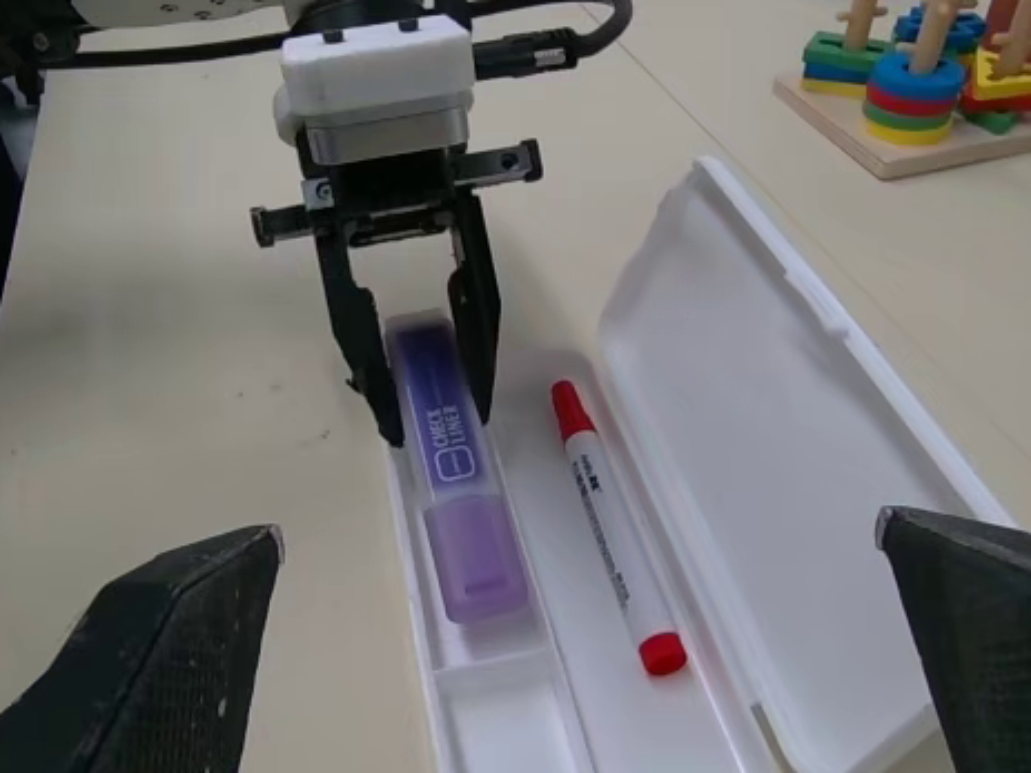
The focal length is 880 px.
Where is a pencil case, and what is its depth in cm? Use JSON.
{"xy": [735, 480], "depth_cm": 27.5}
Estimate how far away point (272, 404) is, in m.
0.359
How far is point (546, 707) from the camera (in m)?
0.264
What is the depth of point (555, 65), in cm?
29.0
